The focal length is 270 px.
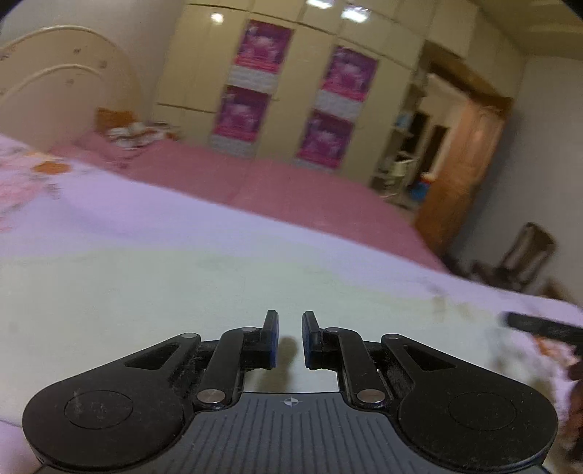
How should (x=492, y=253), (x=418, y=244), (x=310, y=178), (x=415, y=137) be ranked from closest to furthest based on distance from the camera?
(x=418, y=244), (x=310, y=178), (x=492, y=253), (x=415, y=137)

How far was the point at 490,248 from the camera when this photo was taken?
224.6 centimetres

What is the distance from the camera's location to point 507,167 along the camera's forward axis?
6.851 feet

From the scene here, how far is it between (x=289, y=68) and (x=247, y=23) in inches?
22.02

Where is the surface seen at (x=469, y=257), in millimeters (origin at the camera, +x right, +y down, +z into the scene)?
(1933, 49, 2515)

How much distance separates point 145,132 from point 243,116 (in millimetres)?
923

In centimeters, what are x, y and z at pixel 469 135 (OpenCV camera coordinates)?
(207.4, -138.4, 245.8)

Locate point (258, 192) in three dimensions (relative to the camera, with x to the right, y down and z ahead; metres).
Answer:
(-0.129, -0.224, 0.984)

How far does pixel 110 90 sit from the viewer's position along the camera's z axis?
110.7 centimetres

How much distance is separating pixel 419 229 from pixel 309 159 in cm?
186.2

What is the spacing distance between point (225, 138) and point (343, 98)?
1053 mm

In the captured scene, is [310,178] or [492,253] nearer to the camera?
[310,178]

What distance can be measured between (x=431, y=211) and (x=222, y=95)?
8.885ft

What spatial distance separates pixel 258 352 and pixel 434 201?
3.521 m

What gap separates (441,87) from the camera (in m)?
3.414

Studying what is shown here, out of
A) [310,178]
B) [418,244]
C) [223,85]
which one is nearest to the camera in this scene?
[418,244]

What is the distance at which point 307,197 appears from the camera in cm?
111.1

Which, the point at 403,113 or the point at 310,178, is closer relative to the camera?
the point at 310,178

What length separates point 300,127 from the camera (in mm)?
2110

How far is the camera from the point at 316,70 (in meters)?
1.855

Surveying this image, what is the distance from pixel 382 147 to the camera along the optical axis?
2258mm

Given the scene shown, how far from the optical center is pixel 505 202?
210.6 cm

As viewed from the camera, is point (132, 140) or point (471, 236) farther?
point (471, 236)
